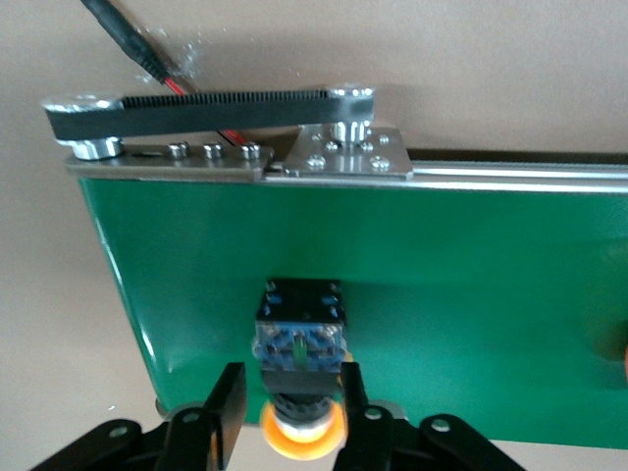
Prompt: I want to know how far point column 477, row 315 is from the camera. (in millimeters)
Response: 164 millimeters

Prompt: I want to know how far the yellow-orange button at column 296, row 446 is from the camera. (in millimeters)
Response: 161 millimeters

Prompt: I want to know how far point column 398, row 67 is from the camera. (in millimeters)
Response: 180 millimeters

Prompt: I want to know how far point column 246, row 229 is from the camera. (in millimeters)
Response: 153 millimeters

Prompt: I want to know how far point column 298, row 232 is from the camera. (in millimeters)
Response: 151 millimeters

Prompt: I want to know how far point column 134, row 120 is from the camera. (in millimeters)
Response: 140 millimeters

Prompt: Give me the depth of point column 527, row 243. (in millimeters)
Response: 145 millimeters

